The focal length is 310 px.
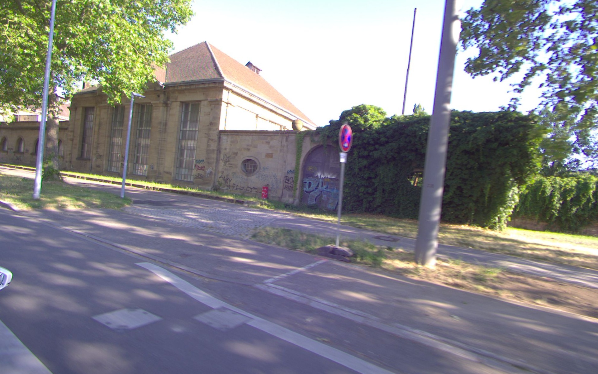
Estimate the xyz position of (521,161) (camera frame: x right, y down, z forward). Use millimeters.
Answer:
(9517, -1395, 13200)

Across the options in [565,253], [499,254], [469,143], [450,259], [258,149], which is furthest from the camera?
[258,149]

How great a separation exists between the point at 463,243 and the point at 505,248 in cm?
124

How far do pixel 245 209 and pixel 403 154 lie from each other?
8.47m

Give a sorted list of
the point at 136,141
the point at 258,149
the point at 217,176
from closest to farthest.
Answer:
the point at 258,149
the point at 217,176
the point at 136,141

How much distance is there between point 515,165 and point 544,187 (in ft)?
43.9

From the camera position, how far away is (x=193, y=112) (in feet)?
81.4

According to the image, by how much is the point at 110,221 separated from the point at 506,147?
1564 centimetres

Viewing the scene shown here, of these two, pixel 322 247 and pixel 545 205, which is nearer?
pixel 322 247

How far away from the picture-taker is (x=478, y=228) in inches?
560

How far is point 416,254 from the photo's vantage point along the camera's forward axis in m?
6.95

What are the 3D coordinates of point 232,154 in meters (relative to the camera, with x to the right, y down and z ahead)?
(-4.93, -2.85, 22.38)

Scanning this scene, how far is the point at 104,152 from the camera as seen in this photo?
98.2ft

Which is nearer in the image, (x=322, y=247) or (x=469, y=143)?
(x=322, y=247)

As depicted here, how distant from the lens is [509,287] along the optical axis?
586 cm

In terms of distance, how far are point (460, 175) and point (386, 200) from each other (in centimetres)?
382

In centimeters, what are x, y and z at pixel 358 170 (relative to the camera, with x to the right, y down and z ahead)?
(324, -132, 1713)

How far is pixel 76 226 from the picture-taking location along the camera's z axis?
8.38m

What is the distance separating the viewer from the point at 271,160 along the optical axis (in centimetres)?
2071

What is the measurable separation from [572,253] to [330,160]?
39.5 ft

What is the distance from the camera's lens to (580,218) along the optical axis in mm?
22916

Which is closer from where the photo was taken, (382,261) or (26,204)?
(382,261)

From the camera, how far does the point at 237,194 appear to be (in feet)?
72.1
